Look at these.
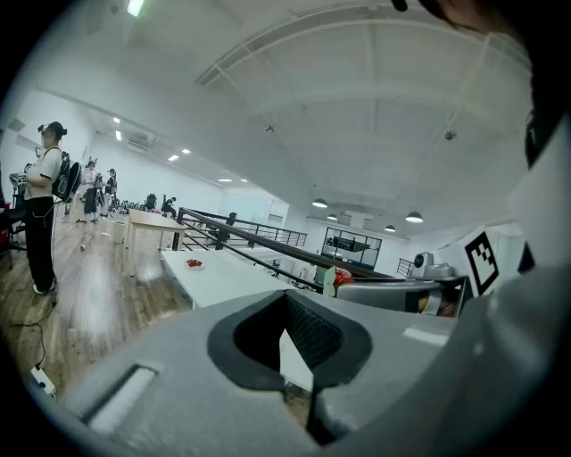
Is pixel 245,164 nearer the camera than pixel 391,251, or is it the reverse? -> Pixel 245,164 is closer to the camera.
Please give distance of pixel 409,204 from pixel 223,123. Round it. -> My estimate is 730 cm.
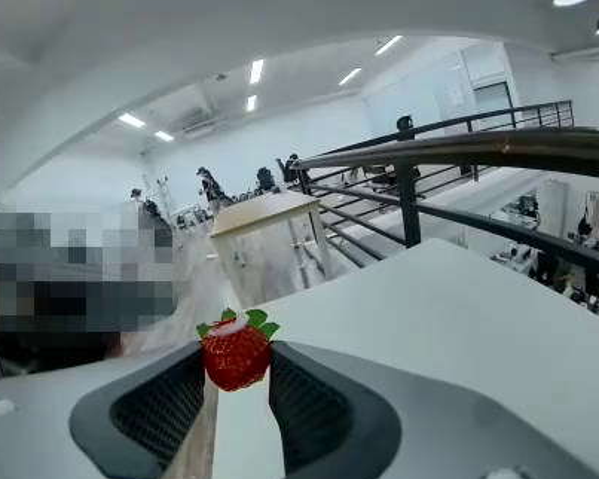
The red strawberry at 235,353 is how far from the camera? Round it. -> The depth is 9 cm.
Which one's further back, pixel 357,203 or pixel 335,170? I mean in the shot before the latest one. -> Probably pixel 357,203.
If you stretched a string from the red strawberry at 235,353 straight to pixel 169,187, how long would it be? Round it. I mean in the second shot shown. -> approx 612 cm
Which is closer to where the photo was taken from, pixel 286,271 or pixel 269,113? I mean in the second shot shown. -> Pixel 286,271 is nearer the lens.
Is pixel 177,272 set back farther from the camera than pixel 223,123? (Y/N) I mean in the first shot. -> N
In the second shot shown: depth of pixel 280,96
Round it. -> It's 506 cm away.
